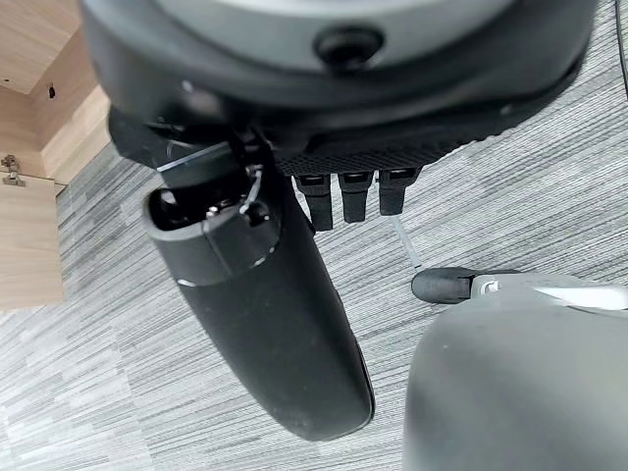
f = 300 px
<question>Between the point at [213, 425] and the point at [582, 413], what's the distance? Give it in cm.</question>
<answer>My estimate is 94.1 centimetres.</answer>
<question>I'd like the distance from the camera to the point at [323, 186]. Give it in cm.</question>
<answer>Close to 12.5 centimetres.</answer>
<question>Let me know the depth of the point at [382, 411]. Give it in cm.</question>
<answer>Its depth is about 64.1 centimetres.</answer>
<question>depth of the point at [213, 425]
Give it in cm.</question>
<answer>It's about 83.6 centimetres away.</answer>
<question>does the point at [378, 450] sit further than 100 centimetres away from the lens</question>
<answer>no</answer>
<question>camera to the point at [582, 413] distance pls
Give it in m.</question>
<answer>I'd estimate 0.093 metres.</answer>
